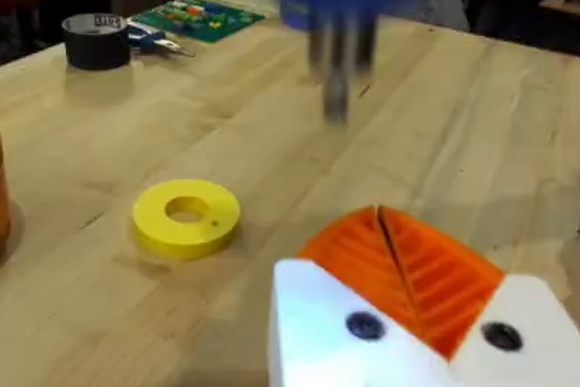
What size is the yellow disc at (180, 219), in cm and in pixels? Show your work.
Real span ≈ 8.4 cm
Edges: (133, 219), (238, 219)
Span in pixels = 238 - 133 = 105 px
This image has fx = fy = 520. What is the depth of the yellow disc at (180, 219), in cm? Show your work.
Distance from the camera = focal length · real span / span in pixels = 520 · 8.4 / 105 = 41.6 cm
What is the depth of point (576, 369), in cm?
10.5
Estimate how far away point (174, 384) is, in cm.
31.8
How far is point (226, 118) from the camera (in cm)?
60.2
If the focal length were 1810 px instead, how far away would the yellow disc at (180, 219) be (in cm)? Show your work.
Distance from the camera = focal length · real span / span in pixels = 1810 · 8.4 / 105 = 144.8 cm
